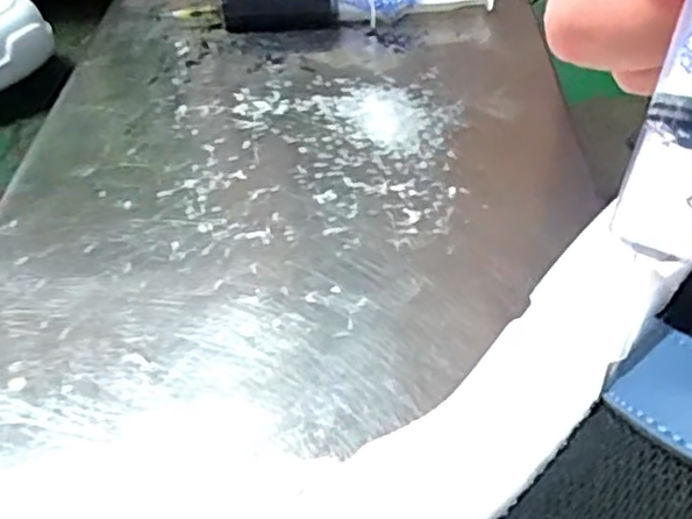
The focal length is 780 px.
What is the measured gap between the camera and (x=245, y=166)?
0.331m

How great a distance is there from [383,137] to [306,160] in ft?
0.120

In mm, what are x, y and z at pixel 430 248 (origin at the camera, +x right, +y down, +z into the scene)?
(32, -4, 293)

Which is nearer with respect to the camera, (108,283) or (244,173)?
(108,283)

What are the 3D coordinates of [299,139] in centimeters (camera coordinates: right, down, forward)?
(-2.0, -5.3, 34.6)

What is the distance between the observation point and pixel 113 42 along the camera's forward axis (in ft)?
1.353

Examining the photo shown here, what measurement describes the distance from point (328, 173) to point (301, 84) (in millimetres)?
75

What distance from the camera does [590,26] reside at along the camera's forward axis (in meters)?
0.160

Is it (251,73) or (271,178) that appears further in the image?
(251,73)

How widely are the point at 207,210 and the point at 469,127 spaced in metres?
0.123

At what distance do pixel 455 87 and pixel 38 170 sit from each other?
0.615 feet

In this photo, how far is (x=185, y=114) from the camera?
362 millimetres

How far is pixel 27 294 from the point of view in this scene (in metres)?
0.283

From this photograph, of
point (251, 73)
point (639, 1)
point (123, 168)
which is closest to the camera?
point (639, 1)

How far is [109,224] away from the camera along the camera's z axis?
308 millimetres

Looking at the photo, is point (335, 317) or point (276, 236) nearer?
point (335, 317)

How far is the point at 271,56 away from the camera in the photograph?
15.77 inches

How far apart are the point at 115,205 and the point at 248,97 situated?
89 millimetres

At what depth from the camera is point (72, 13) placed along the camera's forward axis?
0.478m

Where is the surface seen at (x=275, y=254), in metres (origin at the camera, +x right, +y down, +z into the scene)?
(-0.026, -0.003, 0.295)

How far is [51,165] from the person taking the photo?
33.4cm

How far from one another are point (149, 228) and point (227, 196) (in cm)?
3.2

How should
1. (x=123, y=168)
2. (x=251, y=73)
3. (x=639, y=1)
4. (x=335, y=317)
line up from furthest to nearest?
(x=251, y=73), (x=123, y=168), (x=335, y=317), (x=639, y=1)
